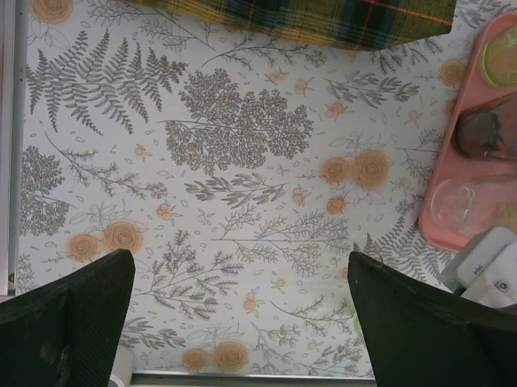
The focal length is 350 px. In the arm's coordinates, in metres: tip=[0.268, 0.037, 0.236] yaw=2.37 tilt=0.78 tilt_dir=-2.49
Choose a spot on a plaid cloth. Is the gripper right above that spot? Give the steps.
Plaid cloth: at (347, 24)
Where the gripper would land: (212, 209)
Gap right in the image ≈ 0.131 m
Gap up in the image ≈ 0.181 m
Image right, in the arm's axes = (cos(yaw), sin(yaw)) = (cos(2.37), sin(2.37)) = (-0.717, 0.697)
Image up, in the arm's axes = (-sin(yaw), cos(yaw)) = (-0.697, -0.717)
Move = gap right × image right + gap up × image up = 0.131 × (-0.717, 0.697) + 0.181 × (-0.697, -0.717) = (-0.220, -0.038) m
New position = tip + move = (0.268, 0.037) + (-0.220, -0.038) = (0.048, -0.001) m
Length of the move = √((-0.220)² + (-0.038)²) = 0.223 m
Lined up (within 0.02 m)? 0.223 ≥ 0.02, so no
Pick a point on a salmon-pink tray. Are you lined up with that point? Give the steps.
Salmon-pink tray: at (477, 92)
Where the gripper would land: (212, 209)
Gap right in the image ≈ 0.299 m
Gap up in the image ≈ 0.129 m
Image right, in the arm's axes = (cos(yaw), sin(yaw)) = (cos(2.37), sin(2.37)) = (-0.717, 0.697)
Image up, in the arm's axes = (-sin(yaw), cos(yaw)) = (-0.697, -0.717)
Move = gap right × image right + gap up × image up = 0.299 × (-0.717, 0.697) + 0.129 × (-0.697, -0.717) = (-0.304, 0.116) m
New position = tip + move = (0.268, 0.037) + (-0.304, 0.116) = (-0.036, 0.153) m
Length of the move = √((-0.304)² + 0.116²) = 0.325 m
Lined up (within 0.02 m)? 0.325 ≥ 0.02, so no
